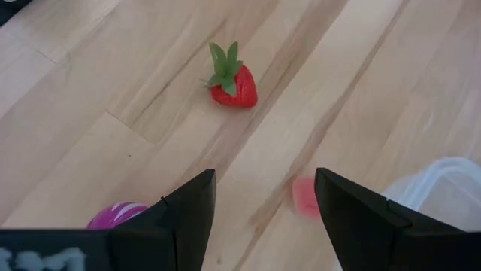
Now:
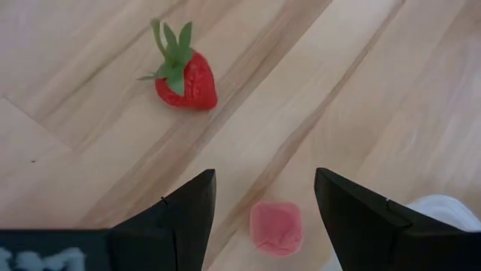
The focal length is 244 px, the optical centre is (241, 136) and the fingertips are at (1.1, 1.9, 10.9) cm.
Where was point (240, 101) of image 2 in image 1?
[276, 98]
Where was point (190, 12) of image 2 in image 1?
[231, 31]
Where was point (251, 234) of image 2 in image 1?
[295, 203]
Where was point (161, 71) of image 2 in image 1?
[213, 80]
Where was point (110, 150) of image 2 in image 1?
[181, 144]
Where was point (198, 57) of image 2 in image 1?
[243, 67]
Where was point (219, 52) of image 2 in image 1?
[255, 59]
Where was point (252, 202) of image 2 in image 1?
[293, 178]
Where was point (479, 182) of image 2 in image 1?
out of view
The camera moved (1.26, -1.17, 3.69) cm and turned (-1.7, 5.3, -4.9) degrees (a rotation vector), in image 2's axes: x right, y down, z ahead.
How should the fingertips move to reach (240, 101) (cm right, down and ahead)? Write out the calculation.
Same point in image 1: (276, 98)
Lens distortion: small
Without the rotation = (276, 98) rotated by (1.7, -5.3, 4.9) degrees = (257, 93)
Parallax in x = 257 − 240 = 17 px
Pixels from centre = 257 − 241 = 16 px
Depth = (focal length × move right − pixels from centre × move ahead) ÷ parallax = (244 × 1.26 − 16 × 3.69) ÷ 17 = (307.44 − 59.04) ÷ 17 = 248.4 ÷ 17 = 14.6 cm
Right of the camera = (x − centre x) × depth ÷ focal length = (240 − 241) × 14.6 ÷ 244 = -0.1 cm
Down from the camera = (y − centre y) × depth ÷ focal length = (101 − 136) × 14.6 ÷ 244 = -2.1 cm
Offset = (right, down, depth) − fingertips = (-0.1, -2.1, 14.6) − (1.1, 1.9, 10.9) = (-1.2, -4.0, 3.7) cm
Between the fingers? no
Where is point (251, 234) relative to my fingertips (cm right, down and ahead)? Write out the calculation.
Same point in image 1: (295, 203)
Lens distortion: small
Without the rotation = (295, 203) rotated by (1.7, -5.3, 4.9) degrees = (266, 198)
Parallax in y = 198 − 234 = -36 px
Pixels from centre = 198 − 136 = 62 px
Depth = (focal length × move down − pixels from centre × move ahead) ÷ parallax = (244 × (-1.17) − 62 × 3.69) ÷ (-36) = (-285.48 − 228.78) ÷ (-36) = -514.26 ÷ (-36) = 14.3 cm
Right of the camera = (x − centre x) × depth ÷ focal length = (251 − 241) × 14.3 ÷ 244 = 0.6 cm
Down from the camera = (y − centre y) × depth ÷ focal length = (234 − 136) × 14.3 ÷ 244 = 5.7 cm
Offset = (right, down, depth) − fingertips = (0.6, 5.7, 14.3) − (1.1, 1.9, 10.9) = (-0.5, 3.8, 3.4) cm
Between the fingers? no
